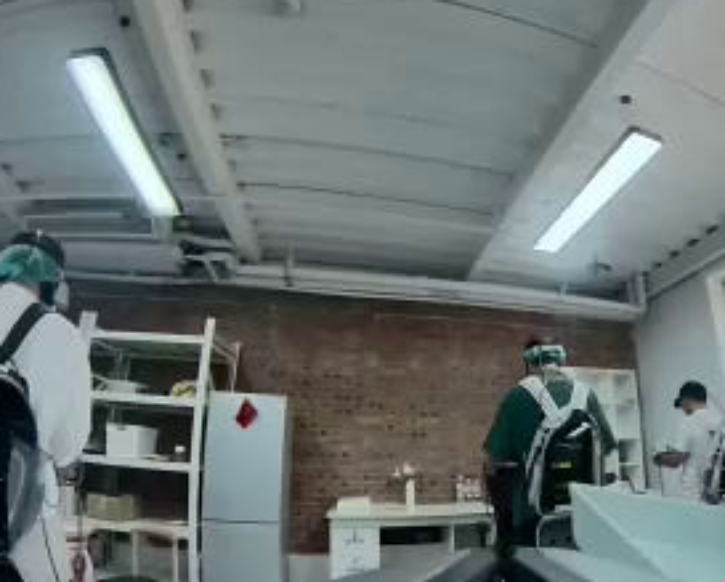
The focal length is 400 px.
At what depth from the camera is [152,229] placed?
3186 millimetres

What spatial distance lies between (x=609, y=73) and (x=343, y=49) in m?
1.27

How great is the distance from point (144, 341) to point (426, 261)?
2497 mm

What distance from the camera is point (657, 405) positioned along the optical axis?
10.130 ft

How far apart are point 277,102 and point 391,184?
38.07 inches

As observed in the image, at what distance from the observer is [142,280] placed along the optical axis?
12.406 ft

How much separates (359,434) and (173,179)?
2482mm

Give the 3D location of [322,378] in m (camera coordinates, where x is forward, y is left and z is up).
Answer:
(3.538, 0.365, -0.756)

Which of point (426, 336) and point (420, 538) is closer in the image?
point (420, 538)

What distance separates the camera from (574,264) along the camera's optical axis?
3561 millimetres

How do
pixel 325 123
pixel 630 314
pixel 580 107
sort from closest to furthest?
pixel 580 107 < pixel 325 123 < pixel 630 314

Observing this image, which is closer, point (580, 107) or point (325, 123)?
point (580, 107)

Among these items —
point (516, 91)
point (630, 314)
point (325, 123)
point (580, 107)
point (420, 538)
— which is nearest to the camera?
point (580, 107)

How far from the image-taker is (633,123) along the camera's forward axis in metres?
1.90

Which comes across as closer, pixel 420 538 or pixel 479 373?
pixel 420 538

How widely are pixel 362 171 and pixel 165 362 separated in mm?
2342

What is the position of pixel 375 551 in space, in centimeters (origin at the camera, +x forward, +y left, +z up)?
(245.3, 0.5, -177.9)

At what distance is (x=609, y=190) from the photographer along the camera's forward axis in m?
1.98

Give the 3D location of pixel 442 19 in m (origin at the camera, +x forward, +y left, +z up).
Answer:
(1.678, -0.285, 1.254)

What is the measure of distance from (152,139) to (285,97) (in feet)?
3.33

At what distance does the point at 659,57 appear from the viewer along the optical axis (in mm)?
1485

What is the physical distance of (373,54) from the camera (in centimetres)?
192.6

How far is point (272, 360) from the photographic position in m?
3.59
